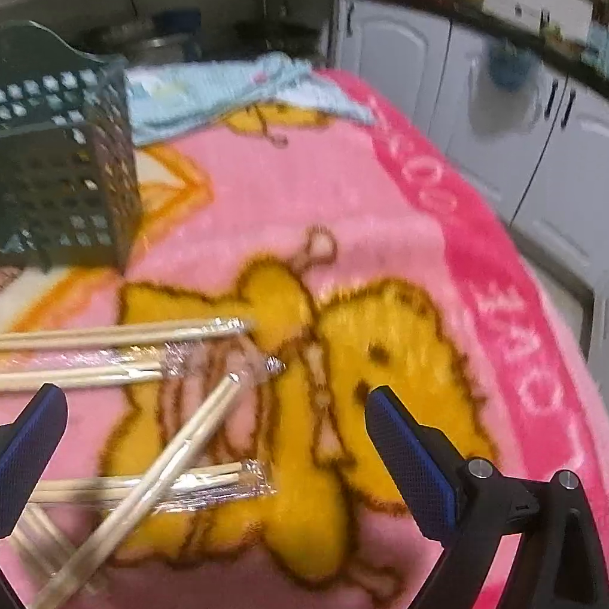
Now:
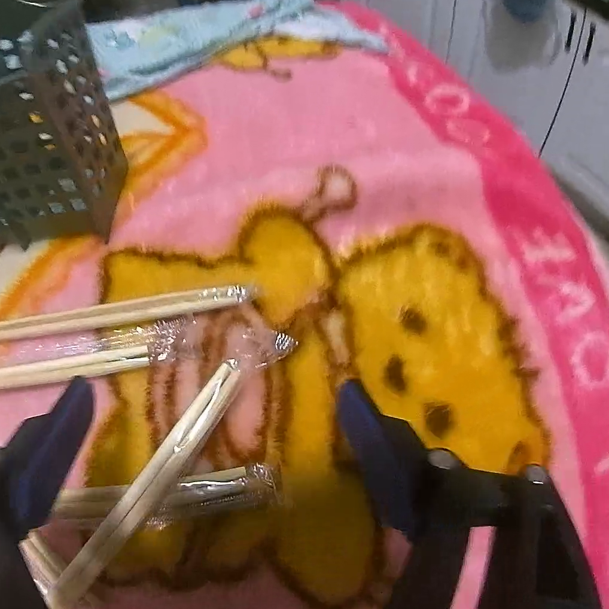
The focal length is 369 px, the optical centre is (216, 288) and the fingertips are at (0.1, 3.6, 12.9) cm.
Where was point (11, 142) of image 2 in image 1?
[55, 176]
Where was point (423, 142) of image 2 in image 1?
[397, 209]
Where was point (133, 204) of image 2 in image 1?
[147, 245]
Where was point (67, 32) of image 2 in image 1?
[113, 86]
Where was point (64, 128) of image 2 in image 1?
[104, 172]
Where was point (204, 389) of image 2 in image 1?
[208, 399]
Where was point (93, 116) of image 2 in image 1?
[123, 163]
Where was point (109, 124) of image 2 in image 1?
[132, 172]
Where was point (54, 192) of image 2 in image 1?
[84, 226]
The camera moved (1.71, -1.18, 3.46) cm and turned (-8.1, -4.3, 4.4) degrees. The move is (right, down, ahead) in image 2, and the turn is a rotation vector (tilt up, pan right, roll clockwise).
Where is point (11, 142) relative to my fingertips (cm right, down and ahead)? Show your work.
Match in image 1: (55, 176)
Lens distortion: too large to triangulate
Estimated depth ≈ 14.4 cm
Right of the camera ≈ -9.7 cm
Down from the camera ≈ -6.9 cm
Offset = (right, down, depth) - fingertips = (-9.7, -6.9, 14.4) - (0.1, 3.6, 12.9) = (-9.8, -10.5, 1.5) cm
Between the fingers? no
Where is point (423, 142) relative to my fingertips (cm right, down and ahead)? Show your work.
Match in image 1: (397, 209)
Lens distortion: too large to triangulate
Estimated depth ≈ 21.3 cm
Right of the camera ≈ 14.5 cm
Down from the camera ≈ -10.2 cm
Offset = (right, down, depth) - fingertips = (14.5, -10.2, 21.3) - (0.1, 3.6, 12.9) = (14.4, -13.8, 8.4) cm
Between the fingers? no
